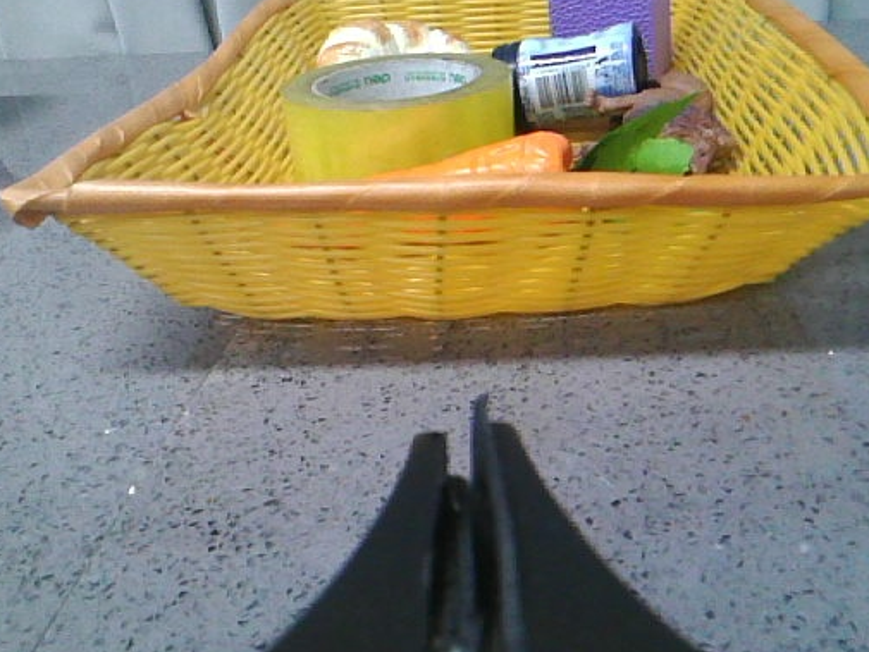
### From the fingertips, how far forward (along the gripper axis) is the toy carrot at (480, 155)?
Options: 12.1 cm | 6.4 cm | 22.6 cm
22.6 cm

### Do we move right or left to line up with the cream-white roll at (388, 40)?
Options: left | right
left

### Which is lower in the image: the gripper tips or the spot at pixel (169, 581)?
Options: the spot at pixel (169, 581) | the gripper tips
the spot at pixel (169, 581)

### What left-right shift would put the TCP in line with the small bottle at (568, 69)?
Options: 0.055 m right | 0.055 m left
0.055 m right

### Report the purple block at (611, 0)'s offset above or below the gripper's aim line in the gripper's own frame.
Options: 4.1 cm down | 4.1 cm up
4.1 cm up

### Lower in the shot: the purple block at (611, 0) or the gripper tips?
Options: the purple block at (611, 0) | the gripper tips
the gripper tips

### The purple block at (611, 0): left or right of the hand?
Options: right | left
right

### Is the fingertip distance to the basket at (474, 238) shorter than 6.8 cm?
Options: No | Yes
No

